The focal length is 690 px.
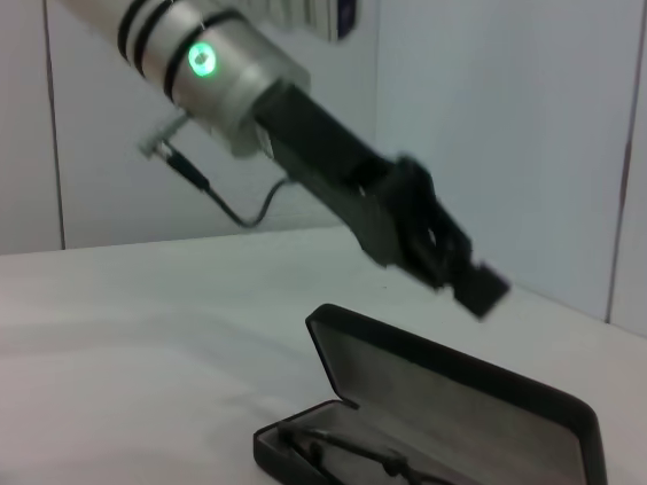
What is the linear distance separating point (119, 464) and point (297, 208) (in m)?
0.586

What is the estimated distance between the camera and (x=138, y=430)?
16.85 inches

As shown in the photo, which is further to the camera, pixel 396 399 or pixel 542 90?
pixel 542 90

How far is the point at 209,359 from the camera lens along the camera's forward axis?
53.0 centimetres

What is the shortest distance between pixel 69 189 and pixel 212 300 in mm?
290

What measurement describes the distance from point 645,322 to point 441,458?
0.999 feet

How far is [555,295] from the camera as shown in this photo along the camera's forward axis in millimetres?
682

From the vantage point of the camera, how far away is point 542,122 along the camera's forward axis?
0.667 m

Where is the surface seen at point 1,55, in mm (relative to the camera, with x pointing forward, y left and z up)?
(764, 352, 205)

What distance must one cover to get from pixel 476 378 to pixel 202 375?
0.240 metres

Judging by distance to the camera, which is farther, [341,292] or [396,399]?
[341,292]

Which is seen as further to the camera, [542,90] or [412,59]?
[412,59]

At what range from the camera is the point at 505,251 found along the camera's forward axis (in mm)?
739

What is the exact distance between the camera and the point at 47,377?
0.494 m

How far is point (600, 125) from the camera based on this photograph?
0.603 m

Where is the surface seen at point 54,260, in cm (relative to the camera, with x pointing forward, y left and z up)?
(76.2, 29.3, -2.0)

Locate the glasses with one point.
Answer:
(365, 462)

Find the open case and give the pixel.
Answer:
(464, 403)

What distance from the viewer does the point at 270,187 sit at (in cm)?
92.2
